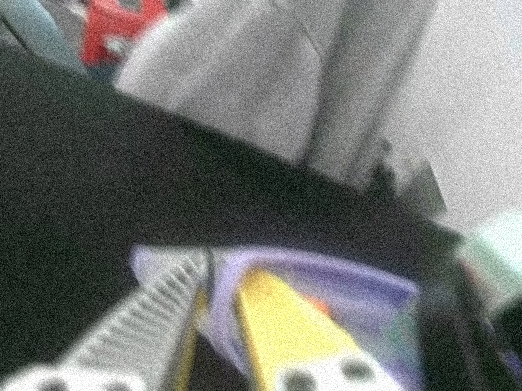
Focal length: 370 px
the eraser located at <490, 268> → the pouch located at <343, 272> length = 5.0 centimeters
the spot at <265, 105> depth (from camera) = 48.1 centimeters
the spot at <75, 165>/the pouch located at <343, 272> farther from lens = the spot at <75, 165>
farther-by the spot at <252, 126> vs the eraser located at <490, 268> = 37.0 centimeters
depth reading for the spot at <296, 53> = 42.9 centimeters
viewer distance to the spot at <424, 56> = 163.7 centimeters
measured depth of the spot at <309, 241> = 39.4 centimeters
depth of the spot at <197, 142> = 44.5 centimeters
